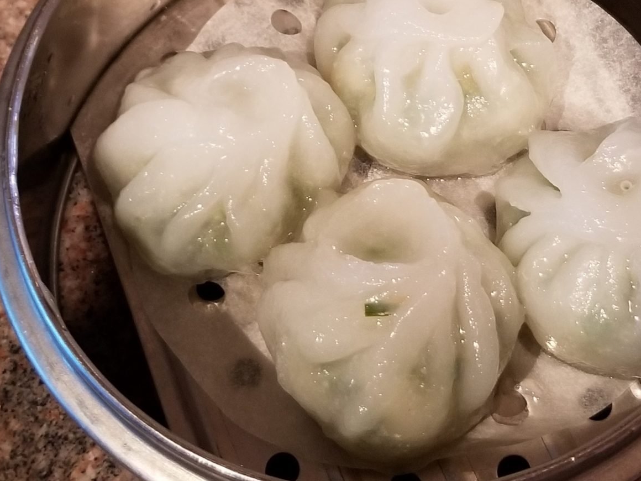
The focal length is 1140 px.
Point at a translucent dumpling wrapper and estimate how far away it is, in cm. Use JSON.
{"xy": [390, 318], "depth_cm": 22.3}
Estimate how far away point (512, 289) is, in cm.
23.8
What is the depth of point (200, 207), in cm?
24.0
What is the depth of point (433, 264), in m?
0.225
